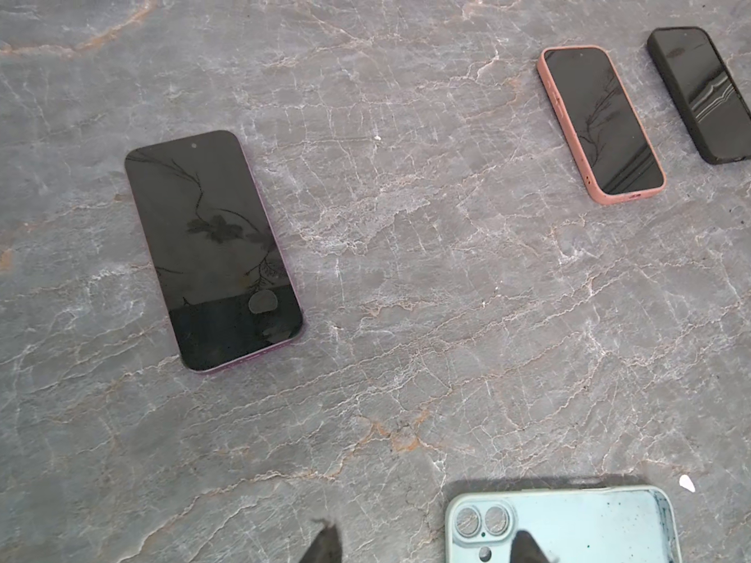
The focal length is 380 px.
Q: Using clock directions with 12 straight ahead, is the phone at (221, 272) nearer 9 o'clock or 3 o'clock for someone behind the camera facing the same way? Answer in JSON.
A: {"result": "9 o'clock"}
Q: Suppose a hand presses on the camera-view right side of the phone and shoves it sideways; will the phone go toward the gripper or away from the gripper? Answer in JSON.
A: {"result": "away from the gripper"}
